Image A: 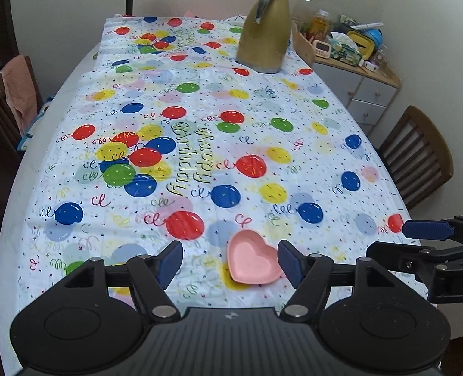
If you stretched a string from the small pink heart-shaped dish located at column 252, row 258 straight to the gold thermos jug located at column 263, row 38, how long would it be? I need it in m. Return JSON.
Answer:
{"answer_m": 0.525}
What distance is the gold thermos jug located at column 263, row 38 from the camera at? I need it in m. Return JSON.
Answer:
{"answer_m": 0.490}
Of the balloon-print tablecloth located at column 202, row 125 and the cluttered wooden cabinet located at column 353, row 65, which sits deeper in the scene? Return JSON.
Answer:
{"answer": "cluttered wooden cabinet"}
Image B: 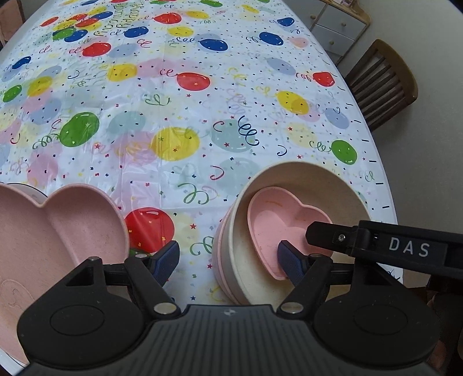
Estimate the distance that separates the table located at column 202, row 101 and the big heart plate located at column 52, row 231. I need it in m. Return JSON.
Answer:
{"answer_m": 0.207}
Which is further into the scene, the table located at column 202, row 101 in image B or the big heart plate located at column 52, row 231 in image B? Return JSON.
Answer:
{"answer": "table"}
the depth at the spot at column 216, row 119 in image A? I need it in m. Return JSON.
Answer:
{"answer_m": 0.414}
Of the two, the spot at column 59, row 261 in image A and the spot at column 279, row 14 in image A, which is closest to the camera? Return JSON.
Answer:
{"answer": "spot at column 59, row 261 in image A"}
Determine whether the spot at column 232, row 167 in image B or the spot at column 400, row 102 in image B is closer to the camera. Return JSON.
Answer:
{"answer": "spot at column 232, row 167 in image B"}
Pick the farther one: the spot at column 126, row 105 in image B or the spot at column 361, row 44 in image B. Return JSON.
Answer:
{"answer": "spot at column 361, row 44 in image B"}
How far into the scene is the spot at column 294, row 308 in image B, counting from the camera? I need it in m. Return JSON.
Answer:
{"answer_m": 0.058}
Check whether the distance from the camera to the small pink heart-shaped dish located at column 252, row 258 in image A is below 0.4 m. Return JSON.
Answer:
{"answer": true}
